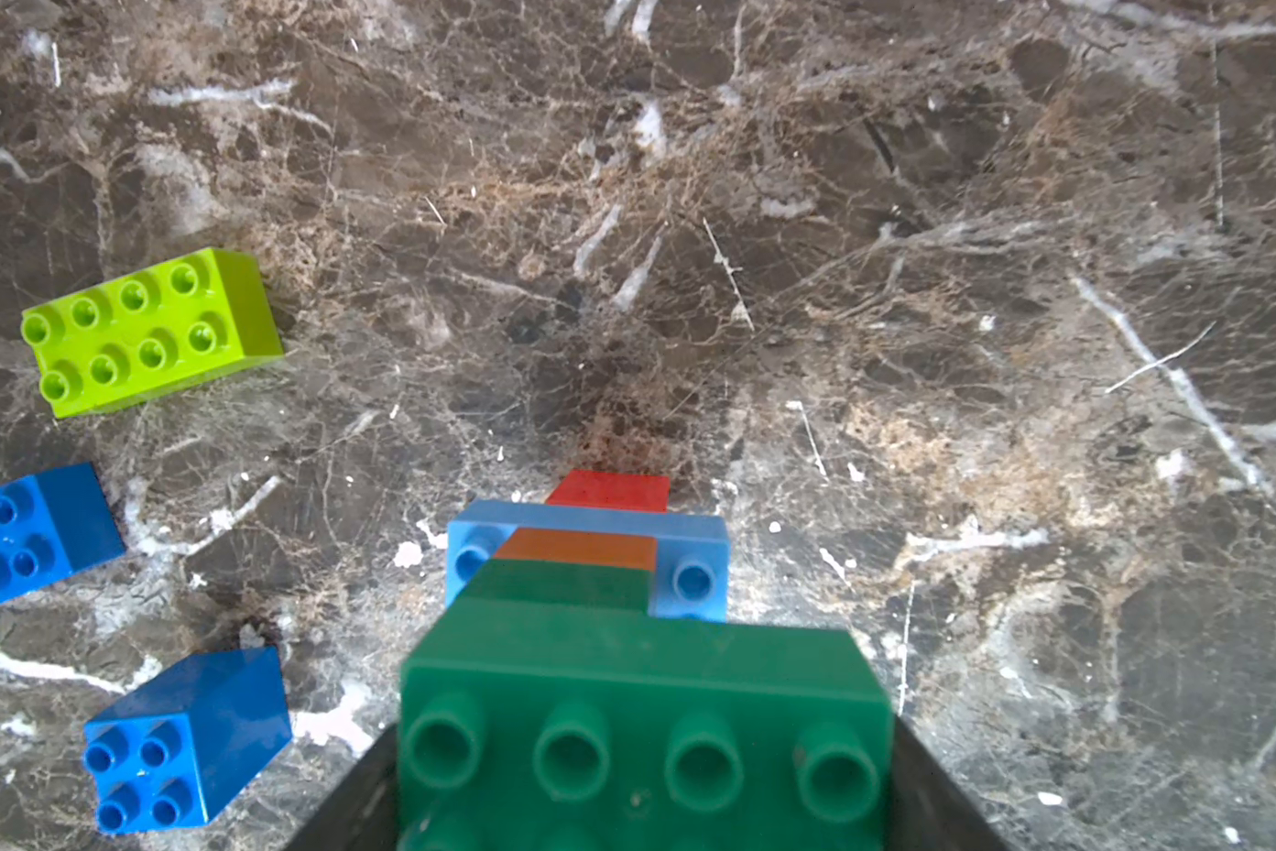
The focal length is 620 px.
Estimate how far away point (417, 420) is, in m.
0.200
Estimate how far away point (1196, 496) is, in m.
0.187
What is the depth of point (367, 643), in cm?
20.7
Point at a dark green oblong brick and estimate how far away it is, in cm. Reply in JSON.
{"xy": [641, 680], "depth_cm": 7.9}
